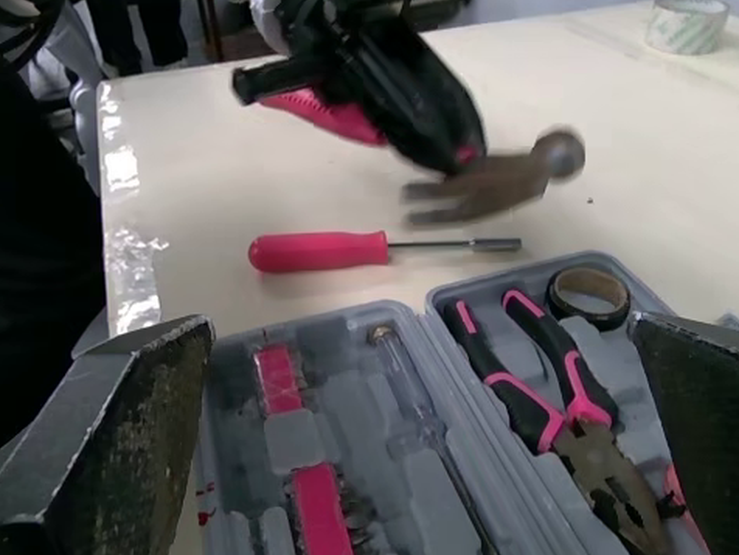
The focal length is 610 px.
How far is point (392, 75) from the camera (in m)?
0.23
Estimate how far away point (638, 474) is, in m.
0.24
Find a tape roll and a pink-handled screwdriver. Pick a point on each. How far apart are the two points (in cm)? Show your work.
Tape roll: at (690, 24), depth ≈ 64.1 cm
Pink-handled screwdriver: at (309, 251), depth ≈ 37.9 cm
Offset across the image ≈ 46.3 cm
Depth offset = 64.1 - 37.9 = 26.2 cm
Distance = √(offset across the image² + depth offset²) = √(46.3² + 26.2²) = 53.2 cm
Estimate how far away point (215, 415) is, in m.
0.28
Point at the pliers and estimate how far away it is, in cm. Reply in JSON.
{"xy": [578, 432], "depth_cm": 26.2}
